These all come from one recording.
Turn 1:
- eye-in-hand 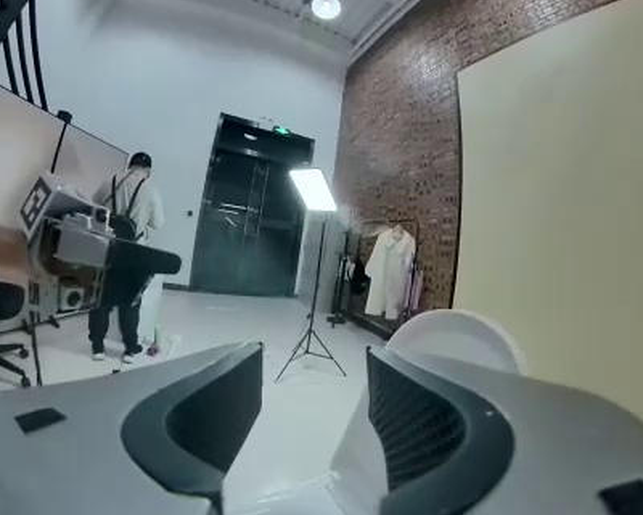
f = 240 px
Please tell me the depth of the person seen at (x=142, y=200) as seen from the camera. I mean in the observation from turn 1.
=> 1.39 m.
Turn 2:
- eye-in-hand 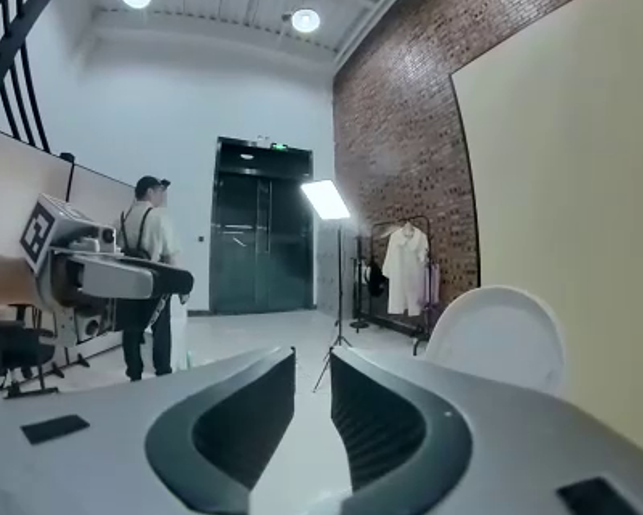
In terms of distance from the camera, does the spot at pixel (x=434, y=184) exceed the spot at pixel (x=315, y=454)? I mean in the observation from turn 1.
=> Yes.
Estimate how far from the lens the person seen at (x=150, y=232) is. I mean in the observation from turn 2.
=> 1.45 m.
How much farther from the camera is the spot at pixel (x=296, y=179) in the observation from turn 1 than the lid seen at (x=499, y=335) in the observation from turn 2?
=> 1.26 m.
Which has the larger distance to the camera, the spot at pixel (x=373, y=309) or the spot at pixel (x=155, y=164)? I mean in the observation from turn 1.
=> The spot at pixel (x=155, y=164).
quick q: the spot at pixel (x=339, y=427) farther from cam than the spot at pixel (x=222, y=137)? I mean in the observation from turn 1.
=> No.
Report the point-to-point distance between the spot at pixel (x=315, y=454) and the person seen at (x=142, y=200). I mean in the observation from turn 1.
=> 1.85 m.
